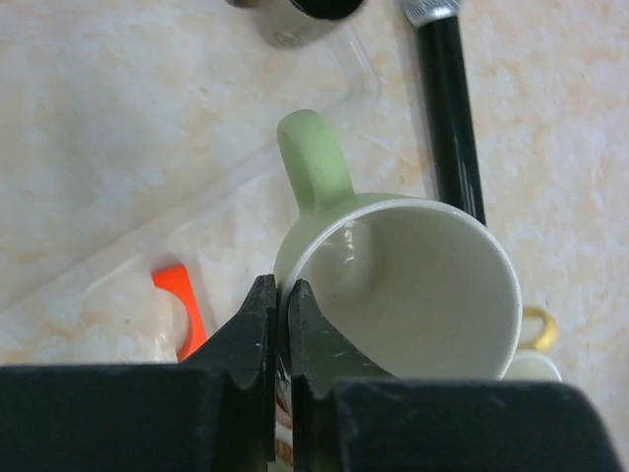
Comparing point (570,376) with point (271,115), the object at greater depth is point (570,376).
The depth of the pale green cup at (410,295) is 0.18 m.
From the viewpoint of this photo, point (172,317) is 0.32 m away.
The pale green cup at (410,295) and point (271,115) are 0.22 m apart.
